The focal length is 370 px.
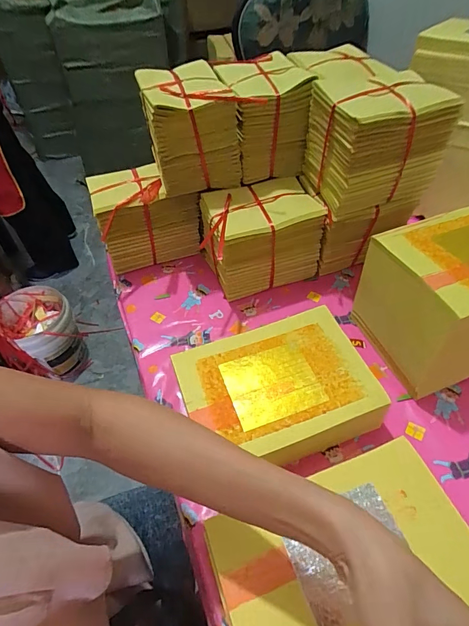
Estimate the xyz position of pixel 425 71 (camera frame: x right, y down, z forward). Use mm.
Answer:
(290, -366, 558)

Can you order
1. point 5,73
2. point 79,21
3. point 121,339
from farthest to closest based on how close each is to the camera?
point 5,73 → point 79,21 → point 121,339

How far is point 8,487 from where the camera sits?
0.829 ft

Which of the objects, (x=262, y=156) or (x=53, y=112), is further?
(x=53, y=112)

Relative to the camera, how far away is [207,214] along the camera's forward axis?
0.555 meters

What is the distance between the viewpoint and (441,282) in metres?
0.411

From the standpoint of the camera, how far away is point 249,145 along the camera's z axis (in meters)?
0.548

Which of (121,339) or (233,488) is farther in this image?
(121,339)

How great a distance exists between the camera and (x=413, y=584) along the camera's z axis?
0.686 feet

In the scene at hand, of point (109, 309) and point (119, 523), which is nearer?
point (119, 523)

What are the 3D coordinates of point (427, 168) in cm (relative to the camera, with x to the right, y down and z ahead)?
(27.3, -20.4, 52.0)

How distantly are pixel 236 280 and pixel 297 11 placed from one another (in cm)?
92.9

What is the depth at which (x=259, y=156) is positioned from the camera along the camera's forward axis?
564 mm

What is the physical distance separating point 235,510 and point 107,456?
11.6 cm

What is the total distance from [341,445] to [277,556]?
0.165m

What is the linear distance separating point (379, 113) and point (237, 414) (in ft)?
1.308

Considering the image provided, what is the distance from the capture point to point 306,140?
0.547m

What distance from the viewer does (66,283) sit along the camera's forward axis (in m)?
1.716

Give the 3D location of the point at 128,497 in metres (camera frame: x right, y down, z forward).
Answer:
(-0.165, 0.289, 0.574)

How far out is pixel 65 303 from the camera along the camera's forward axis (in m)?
1.342

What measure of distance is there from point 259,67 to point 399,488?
60.4 cm

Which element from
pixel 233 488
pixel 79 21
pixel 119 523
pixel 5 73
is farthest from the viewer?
pixel 5 73

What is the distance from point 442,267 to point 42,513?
467 mm
